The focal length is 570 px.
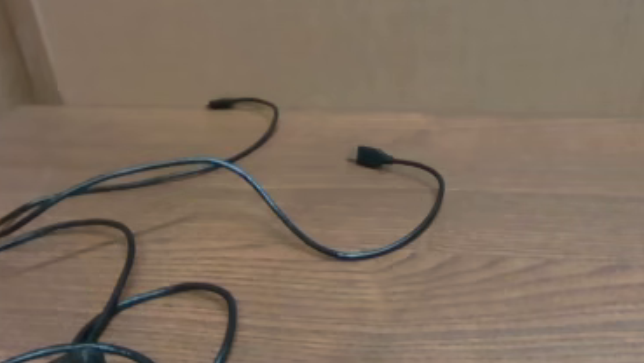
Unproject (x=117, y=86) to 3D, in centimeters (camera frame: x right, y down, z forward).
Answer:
(-24.2, -11.4, 71.5)

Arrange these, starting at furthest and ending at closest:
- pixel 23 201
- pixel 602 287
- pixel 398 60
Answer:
pixel 398 60, pixel 23 201, pixel 602 287

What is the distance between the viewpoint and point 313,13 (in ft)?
1.99

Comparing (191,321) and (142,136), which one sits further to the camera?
(142,136)

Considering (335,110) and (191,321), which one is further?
(335,110)

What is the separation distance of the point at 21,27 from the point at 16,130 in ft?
0.41

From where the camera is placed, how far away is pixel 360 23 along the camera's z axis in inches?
23.46

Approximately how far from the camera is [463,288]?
0.36 metres

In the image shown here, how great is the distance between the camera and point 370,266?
15.51 inches

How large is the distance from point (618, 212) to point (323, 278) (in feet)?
0.77

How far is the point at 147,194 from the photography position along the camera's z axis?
52.1 cm

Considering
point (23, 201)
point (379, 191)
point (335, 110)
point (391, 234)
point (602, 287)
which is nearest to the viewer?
point (602, 287)

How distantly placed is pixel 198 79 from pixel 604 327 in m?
0.52

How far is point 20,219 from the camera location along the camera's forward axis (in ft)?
1.66

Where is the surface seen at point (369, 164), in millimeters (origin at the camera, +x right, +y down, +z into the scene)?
(45, -15, 523)

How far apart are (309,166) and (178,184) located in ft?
0.39

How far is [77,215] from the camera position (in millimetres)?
500

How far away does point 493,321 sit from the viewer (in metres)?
0.33

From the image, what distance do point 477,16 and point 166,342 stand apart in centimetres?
41.7

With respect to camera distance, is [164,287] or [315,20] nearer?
[164,287]

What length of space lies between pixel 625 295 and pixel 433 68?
33.2 cm

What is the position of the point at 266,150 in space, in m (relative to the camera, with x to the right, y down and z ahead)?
(-0.053, -0.030, 0.573)

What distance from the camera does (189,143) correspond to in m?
0.61
